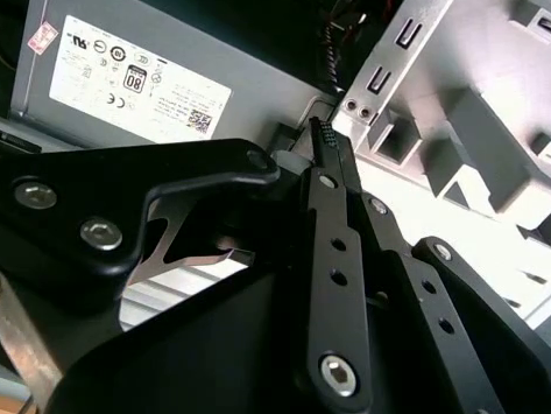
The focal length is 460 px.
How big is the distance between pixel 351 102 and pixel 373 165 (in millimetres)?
218

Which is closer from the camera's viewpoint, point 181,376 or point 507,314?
point 181,376

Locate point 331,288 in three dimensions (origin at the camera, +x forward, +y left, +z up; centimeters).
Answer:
(8.2, -1.0, -1.4)

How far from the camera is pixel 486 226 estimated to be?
1.437 feet

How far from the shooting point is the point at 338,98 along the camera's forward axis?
8.22 inches

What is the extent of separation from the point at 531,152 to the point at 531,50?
0.296ft

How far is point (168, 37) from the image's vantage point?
19.8 centimetres

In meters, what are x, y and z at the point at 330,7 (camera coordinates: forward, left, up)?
(0.317, -0.039, 0.141)

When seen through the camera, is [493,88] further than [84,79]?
Yes

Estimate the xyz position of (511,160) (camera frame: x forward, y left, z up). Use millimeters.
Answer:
(264, -139, 27)

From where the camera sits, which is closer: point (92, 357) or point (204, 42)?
point (92, 357)

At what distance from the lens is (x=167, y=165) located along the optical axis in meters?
0.100

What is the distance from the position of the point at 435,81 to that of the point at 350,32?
0.109 meters

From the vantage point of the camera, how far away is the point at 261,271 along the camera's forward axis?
9.2cm

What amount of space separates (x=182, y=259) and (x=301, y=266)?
0.034m

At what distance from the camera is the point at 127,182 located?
9.0 centimetres

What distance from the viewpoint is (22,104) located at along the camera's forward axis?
221 millimetres

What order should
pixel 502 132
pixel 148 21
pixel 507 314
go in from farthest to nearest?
pixel 502 132, pixel 148 21, pixel 507 314

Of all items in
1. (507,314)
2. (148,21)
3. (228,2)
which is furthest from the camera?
(228,2)

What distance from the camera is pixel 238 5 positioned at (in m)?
0.262

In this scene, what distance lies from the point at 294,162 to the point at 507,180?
17.6 centimetres

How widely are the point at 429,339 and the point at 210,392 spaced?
1.53 inches

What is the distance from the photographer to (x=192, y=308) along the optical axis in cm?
7.7
